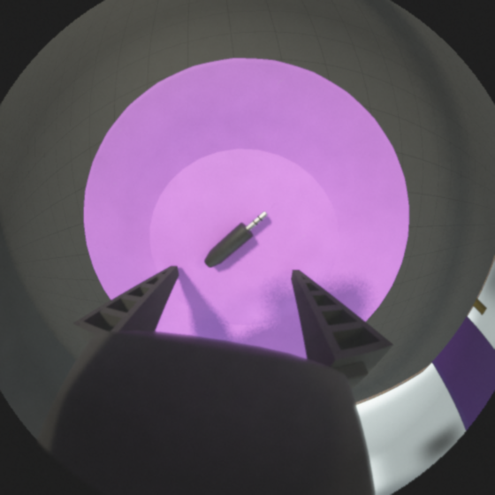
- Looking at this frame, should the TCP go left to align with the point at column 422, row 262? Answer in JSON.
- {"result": false}
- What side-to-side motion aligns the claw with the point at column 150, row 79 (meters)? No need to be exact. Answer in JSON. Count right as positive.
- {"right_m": -0.05}
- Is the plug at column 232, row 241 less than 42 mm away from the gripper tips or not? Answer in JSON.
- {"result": true}
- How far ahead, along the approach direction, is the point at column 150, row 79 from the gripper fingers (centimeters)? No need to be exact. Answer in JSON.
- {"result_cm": 1}
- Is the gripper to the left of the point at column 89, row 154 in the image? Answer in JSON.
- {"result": false}
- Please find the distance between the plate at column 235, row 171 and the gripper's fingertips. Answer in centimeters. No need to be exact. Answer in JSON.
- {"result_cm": 6}
